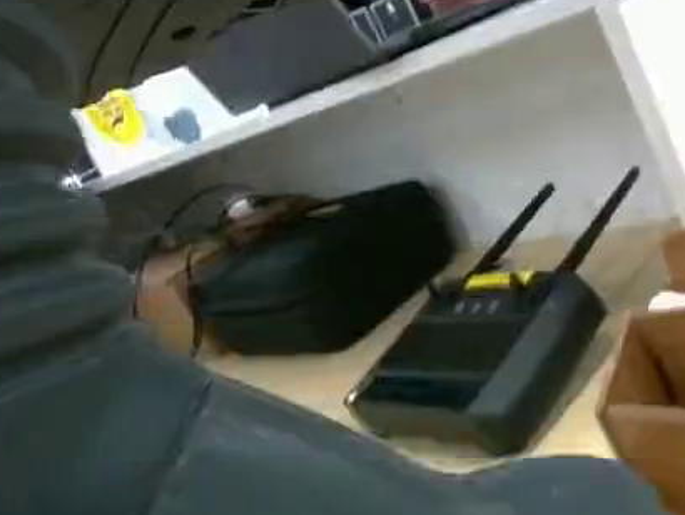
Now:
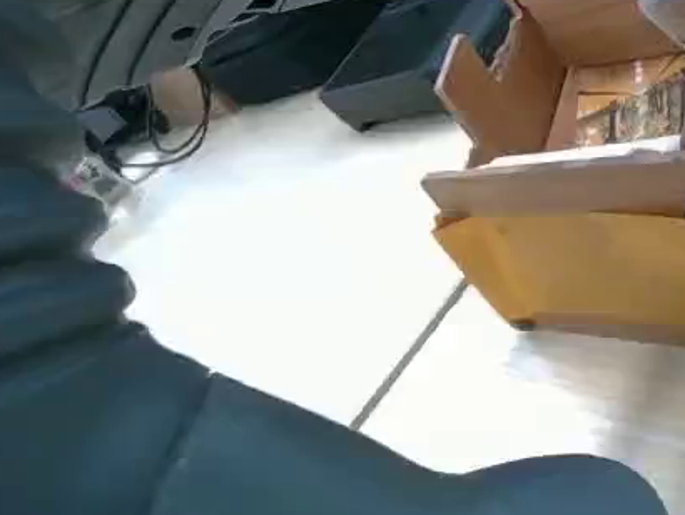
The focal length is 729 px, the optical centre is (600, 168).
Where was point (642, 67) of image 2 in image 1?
out of view
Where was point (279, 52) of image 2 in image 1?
[294, 321]
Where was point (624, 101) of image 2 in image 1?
out of view
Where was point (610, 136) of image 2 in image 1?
out of view
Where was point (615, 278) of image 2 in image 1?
out of view
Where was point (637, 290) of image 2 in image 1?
out of view
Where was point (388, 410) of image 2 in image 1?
out of view
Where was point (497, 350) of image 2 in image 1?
out of view
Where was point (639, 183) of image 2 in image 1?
out of view
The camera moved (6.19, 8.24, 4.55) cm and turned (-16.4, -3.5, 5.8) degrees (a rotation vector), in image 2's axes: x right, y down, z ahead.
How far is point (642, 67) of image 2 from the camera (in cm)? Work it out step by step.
Match in image 1: out of view, so can't triangulate
Depth by eye ≈ 24.6 cm
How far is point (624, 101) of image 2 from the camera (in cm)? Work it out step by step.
Match in image 1: out of view, so can't triangulate
Depth by eye ≈ 24.3 cm
